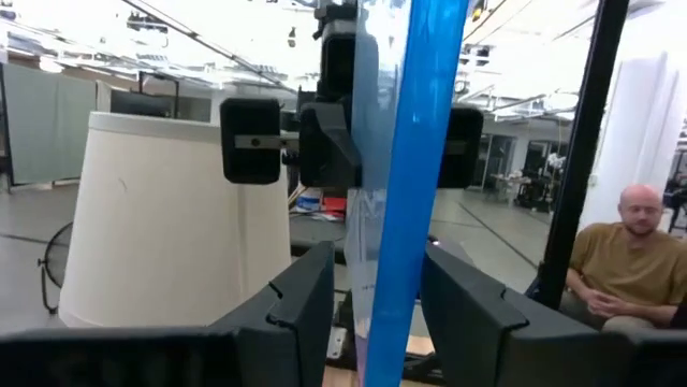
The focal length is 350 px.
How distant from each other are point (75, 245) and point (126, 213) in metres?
0.078

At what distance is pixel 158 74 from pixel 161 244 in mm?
5288

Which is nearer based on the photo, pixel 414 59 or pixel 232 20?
pixel 414 59

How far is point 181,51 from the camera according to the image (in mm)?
4796

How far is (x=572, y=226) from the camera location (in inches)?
25.13

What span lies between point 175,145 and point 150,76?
17.267 ft

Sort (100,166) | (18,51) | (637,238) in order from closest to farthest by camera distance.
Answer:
(100,166)
(637,238)
(18,51)

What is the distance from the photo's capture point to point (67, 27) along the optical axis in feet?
14.457

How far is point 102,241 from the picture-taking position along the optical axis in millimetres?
313

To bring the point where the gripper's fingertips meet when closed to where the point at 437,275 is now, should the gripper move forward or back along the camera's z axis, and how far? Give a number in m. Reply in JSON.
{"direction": "back", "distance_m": 0.022}

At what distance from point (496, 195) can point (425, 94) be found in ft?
19.377

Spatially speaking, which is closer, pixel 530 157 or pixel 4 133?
pixel 4 133

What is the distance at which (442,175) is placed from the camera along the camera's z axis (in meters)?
0.280

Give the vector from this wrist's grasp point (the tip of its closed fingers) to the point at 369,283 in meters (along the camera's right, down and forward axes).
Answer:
(-0.002, 0.010, 0.006)

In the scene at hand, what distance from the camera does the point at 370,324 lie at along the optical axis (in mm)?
108

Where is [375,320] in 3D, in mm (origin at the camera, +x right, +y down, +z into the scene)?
(9, 38, 106)

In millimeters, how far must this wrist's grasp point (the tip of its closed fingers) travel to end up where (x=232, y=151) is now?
177

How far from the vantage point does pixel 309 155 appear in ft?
0.773

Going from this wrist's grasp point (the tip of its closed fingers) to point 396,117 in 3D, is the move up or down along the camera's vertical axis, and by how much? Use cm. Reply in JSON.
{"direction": "up", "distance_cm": 3.8}

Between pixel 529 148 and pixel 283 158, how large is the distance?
5720 millimetres

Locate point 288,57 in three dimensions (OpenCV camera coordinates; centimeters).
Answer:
(-85.5, -203.7, 507.7)

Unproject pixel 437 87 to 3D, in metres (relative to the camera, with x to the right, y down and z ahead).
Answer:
(0.021, -0.025, 0.081)

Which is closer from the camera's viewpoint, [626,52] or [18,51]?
[626,52]

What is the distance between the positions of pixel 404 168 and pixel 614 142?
4611mm

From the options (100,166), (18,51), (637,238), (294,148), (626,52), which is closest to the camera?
(294,148)

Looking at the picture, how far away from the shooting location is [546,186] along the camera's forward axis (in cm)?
512.2

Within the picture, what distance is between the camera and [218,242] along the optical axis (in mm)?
326
